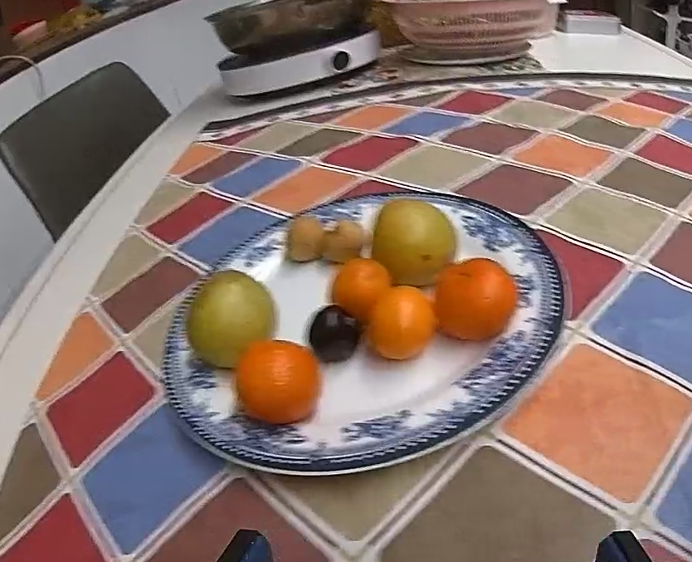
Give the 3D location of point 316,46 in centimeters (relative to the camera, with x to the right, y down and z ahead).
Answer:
(-5.1, -32.6, 65.6)

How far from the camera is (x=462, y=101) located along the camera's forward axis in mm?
539

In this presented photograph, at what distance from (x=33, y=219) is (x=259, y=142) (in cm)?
78.6

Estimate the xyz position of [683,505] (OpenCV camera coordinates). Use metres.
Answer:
(0.128, 0.081, 0.149)

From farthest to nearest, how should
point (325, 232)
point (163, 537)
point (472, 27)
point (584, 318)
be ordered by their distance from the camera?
1. point (472, 27)
2. point (325, 232)
3. point (584, 318)
4. point (163, 537)

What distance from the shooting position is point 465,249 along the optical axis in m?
0.295

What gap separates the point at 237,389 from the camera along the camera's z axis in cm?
21.3

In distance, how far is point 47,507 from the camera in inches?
8.85

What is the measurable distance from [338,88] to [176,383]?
54.0 centimetres

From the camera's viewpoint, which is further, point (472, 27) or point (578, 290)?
point (472, 27)

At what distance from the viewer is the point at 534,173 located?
372 mm

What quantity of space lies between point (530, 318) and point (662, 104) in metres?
0.437

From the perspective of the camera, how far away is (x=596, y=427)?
0.616 feet

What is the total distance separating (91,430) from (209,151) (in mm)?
395

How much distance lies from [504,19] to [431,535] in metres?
0.640

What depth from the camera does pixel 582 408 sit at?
19.7 centimetres

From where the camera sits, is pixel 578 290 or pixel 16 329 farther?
pixel 16 329

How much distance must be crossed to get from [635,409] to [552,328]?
0.054 meters

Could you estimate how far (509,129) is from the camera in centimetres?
45.4

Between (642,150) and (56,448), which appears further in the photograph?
(642,150)

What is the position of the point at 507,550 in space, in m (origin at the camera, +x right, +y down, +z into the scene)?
(0.057, 0.095, 0.157)

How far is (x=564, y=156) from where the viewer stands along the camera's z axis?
1.282 feet

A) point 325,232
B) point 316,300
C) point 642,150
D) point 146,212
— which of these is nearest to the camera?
point 316,300
